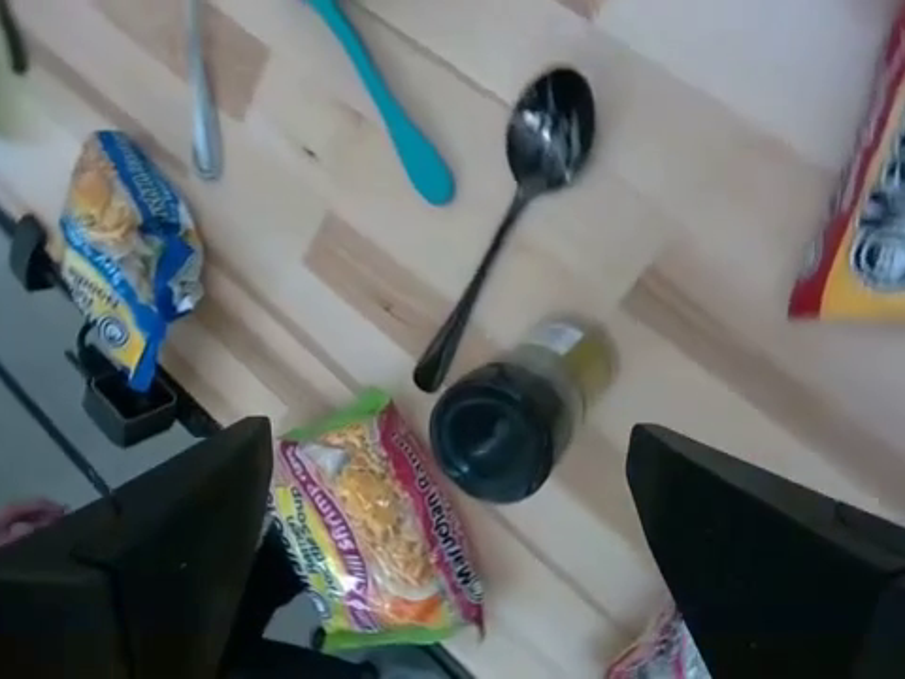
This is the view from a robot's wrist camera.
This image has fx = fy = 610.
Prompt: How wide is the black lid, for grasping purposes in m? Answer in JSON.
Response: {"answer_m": 0.042}

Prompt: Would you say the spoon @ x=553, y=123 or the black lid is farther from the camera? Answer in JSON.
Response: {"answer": "spoon"}

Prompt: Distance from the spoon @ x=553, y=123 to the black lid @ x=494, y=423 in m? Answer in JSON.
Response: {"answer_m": 0.129}

